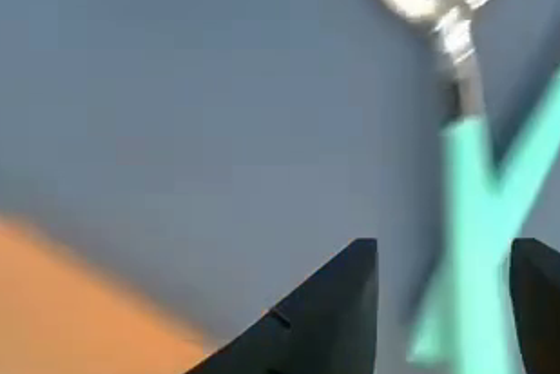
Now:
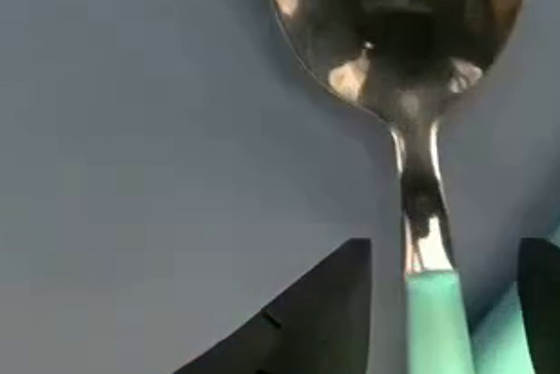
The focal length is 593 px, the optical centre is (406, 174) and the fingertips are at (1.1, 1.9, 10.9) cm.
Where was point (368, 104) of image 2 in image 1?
[419, 15]
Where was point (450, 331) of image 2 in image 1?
[473, 159]
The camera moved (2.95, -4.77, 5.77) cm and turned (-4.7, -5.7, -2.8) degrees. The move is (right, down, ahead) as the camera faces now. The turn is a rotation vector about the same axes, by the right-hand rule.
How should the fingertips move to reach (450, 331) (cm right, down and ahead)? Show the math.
Same point in image 1: (473, 159)
Lens distortion: small
Corrected for the turn = (473, 159) rotated by (4.7, 5.7, 2.8) degrees = (536, 114)
Shift in y = 114 − 331 = -217 px
Pixels from centre = 114 − 174 = -60 px
Depth = (focal length × move down − pixels from centre × move ahead) ÷ shift = (593 × (-4.77) − (-60) × 5.77) ÷ (-217) = (-2828.61 − (-346.2)) ÷ (-217) = -2482.41 ÷ (-217) = 11.4 cm
Right of the camera = (x − centre x) × depth ÷ focal length = (450 − 406) × 11.4 ÷ 593 = 0.8 cm
Down from the camera = (y − centre y) × depth ÷ focal length = (331 − 174) × 11.4 ÷ 593 = 3.0 cm
Offset = (right, down, depth) − fingertips = (0.8, 3.0, 11.4) − (1.1, 1.9, 10.9) = (-0.3, 1.1, 0.5) cm
Between the fingers? maybe
